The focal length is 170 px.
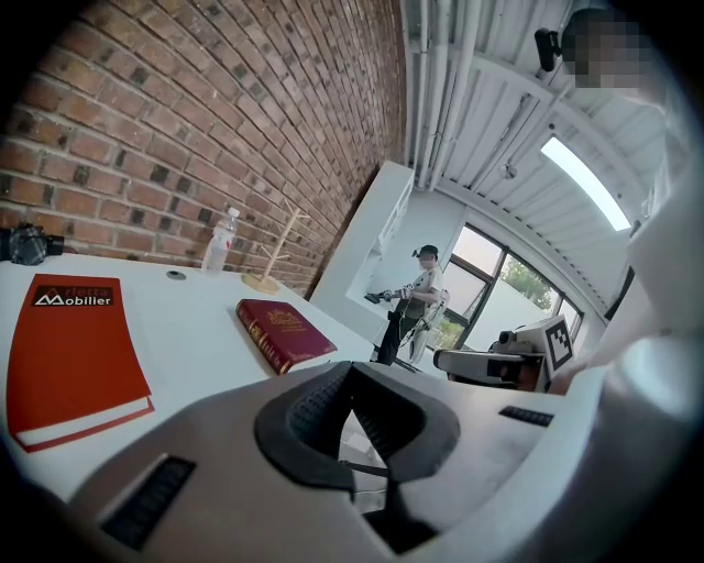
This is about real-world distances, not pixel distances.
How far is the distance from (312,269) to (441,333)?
7.856 feet

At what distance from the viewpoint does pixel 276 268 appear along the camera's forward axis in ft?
2.836

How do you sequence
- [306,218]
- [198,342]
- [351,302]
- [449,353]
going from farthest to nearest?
[351,302], [306,218], [198,342], [449,353]

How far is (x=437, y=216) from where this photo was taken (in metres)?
2.272

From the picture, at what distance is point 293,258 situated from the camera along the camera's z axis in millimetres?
959

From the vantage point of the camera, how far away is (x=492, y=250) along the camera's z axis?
89.34 inches

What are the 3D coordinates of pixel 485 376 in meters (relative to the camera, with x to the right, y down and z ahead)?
(0.149, 0.103, 0.138)

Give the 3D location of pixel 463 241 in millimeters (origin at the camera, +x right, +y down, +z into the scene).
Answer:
(1877, -690, 2383)

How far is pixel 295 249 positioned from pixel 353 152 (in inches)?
28.00

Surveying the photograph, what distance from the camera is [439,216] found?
2.264 metres

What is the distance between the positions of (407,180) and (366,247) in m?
0.639

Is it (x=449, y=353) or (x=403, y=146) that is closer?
(x=449, y=353)

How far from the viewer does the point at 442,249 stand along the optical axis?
224.1cm

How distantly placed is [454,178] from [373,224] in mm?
2038

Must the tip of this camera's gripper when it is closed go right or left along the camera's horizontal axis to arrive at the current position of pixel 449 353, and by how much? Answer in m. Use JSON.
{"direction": "right", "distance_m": 0.108}

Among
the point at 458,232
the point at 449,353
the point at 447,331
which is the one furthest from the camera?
the point at 447,331

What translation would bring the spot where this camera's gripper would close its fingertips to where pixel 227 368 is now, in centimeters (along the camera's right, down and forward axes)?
(-20.9, 8.8, 10.9)

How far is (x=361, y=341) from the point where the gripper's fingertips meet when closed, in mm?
549

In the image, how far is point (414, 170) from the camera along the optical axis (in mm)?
1144

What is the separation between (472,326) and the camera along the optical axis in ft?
7.575

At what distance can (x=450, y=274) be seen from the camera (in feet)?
8.038

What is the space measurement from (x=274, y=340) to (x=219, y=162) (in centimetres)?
52.6

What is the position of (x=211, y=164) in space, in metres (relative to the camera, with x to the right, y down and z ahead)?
(-0.394, -0.340, 0.331)

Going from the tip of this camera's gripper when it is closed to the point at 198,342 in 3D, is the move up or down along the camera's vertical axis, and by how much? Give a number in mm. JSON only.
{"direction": "down", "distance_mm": 52}

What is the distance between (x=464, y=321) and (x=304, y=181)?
2.908 m

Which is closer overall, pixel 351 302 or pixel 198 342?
pixel 198 342

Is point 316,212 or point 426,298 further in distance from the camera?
point 426,298
